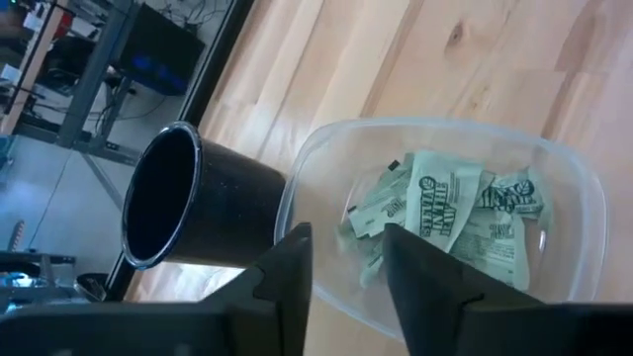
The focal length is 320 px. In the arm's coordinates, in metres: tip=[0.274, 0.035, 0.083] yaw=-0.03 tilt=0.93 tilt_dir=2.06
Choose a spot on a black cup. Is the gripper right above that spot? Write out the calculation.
Black cup: at (189, 212)
Where the gripper would land: (426, 269)
Offset right in the image ~ -0.106 m
Offset up in the image ~ 0.031 m
Image right, in the arm's axes = (cos(yaw), sin(yaw)) = (cos(-0.03), sin(-0.03)) = (1.000, -0.030)
Image up, in the arm's axes = (-sin(yaw), cos(yaw)) = (0.030, 1.000)
Move = offset right * image right + offset up * image up = -0.106 * (1.000, -0.030) + 0.031 * (0.030, 1.000) = (-0.105, 0.034) m
Goal = tip + move = (0.274, 0.035) + (-0.105, 0.034) = (0.169, 0.069) m
Length of the move = sqrt((-0.105)**2 + 0.034**2) = 0.110 m
Lined up (within 0.02 m)? 0.110 >= 0.02, so no
